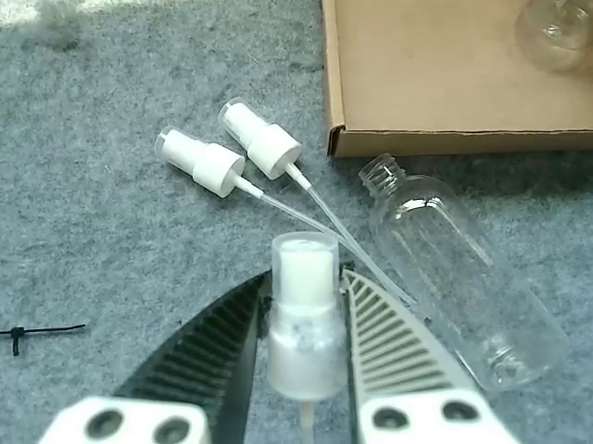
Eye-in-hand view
Q: Panning which way, left or right, would carry the cardboard box seen at x=429, y=76 out of view before it ever reaches the centre?
A: left
Q: Stitching this image onto the right end of a panorama, would the bottle seen at x=486, y=314 sit nearer the stitch line than the far edge?
A: no
Q: If a printed copy of the photo were rotated by 180 degrees once, where would the cardboard box seen at x=429, y=76 be, left or right?
A: left
